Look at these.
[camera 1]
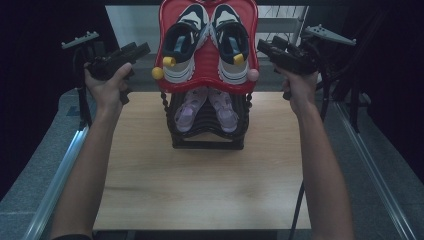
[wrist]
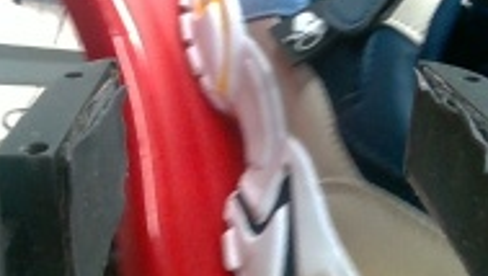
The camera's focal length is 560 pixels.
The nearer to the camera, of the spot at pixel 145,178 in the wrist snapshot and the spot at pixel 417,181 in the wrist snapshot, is the spot at pixel 417,181 in the wrist snapshot.
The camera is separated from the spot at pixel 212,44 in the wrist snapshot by twenty-one centimetres.
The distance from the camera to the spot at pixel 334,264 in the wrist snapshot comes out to fifteen centimetres.
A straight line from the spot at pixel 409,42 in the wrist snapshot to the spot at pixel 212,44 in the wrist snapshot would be eight centimetres long.
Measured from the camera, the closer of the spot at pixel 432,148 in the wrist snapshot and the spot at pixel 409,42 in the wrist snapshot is the spot at pixel 432,148 in the wrist snapshot.
